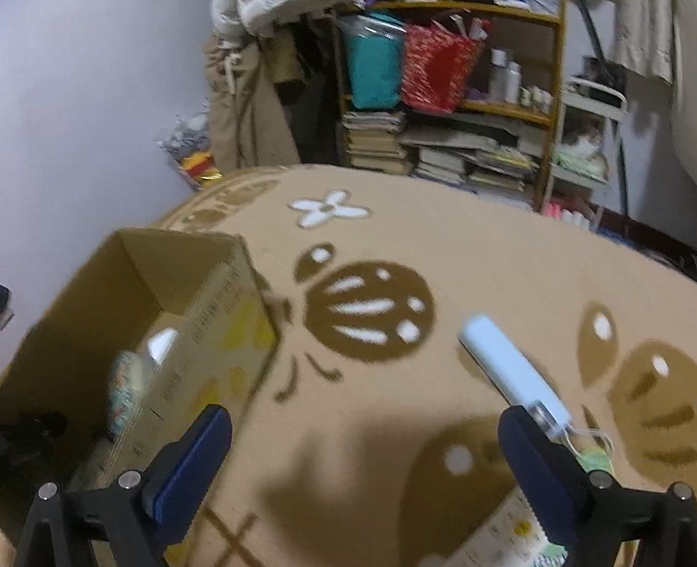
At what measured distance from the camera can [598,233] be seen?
103.2cm

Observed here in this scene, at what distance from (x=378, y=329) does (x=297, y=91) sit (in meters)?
1.106

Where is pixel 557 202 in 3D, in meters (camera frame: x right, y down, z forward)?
(0.702, -0.291, 0.958)

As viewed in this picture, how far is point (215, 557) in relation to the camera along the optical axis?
0.504ft

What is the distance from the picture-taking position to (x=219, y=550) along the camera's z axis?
0.157 meters

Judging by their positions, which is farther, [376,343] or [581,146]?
[581,146]

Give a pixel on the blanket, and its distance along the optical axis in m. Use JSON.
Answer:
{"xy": [475, 256], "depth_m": 0.335}

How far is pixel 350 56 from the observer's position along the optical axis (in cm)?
87.2

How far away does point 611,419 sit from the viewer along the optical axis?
185mm

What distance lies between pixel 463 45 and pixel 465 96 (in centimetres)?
20.0

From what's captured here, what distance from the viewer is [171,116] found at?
1042 mm

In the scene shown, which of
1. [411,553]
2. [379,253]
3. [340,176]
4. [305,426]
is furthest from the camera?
[340,176]

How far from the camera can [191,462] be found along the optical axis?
0.243 ft

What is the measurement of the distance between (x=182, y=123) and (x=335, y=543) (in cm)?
132.8

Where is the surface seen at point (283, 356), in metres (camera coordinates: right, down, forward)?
(-0.054, 0.060, 0.271)

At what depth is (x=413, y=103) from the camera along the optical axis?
858 millimetres

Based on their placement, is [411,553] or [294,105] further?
[294,105]

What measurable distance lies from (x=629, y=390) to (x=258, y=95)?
3.931ft
